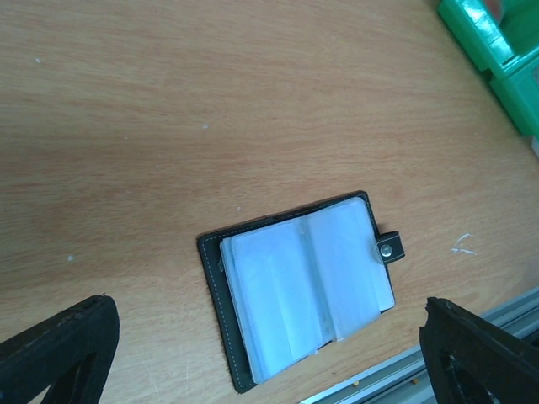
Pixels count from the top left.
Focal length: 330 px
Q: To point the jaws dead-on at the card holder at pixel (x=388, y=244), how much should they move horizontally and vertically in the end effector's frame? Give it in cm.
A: Shift 9.7 centimeters right and 7.9 centimeters down.
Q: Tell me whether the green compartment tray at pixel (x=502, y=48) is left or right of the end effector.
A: Right, as far as I can tell.
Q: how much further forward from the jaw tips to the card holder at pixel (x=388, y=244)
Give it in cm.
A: Approx. 15.7 centimeters.
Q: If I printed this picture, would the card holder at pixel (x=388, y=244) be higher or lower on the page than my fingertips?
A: In the picture, the card holder at pixel (x=388, y=244) appears higher than the fingertips.
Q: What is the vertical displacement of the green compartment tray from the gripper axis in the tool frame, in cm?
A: 6.5 centimeters up.
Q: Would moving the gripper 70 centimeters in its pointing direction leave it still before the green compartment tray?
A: no
